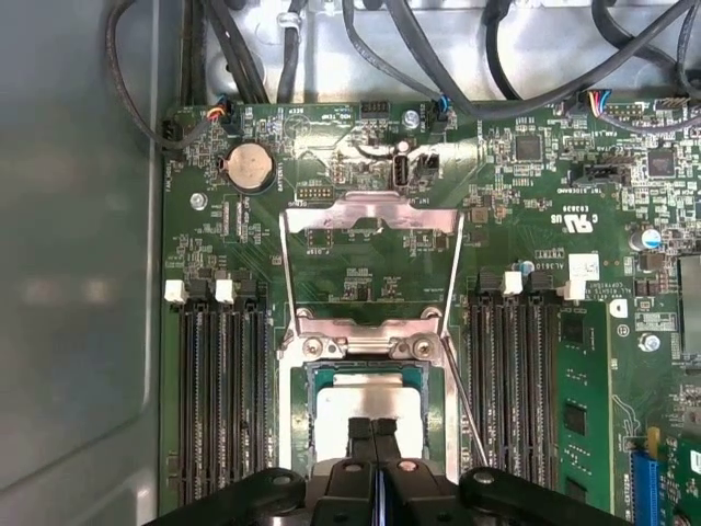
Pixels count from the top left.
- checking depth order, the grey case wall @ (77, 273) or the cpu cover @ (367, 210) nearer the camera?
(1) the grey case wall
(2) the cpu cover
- (1) the grey case wall
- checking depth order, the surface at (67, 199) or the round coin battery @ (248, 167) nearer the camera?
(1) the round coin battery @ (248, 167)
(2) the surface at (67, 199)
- (2) the surface at (67, 199)
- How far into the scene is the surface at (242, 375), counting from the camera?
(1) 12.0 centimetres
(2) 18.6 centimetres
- (2) 18.6 centimetres
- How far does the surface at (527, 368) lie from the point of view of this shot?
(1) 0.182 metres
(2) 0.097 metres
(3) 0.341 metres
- (1) 0.182 metres
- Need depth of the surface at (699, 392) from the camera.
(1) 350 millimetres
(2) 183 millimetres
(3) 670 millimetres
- (2) 183 millimetres
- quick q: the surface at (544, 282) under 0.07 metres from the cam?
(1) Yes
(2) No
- (2) No
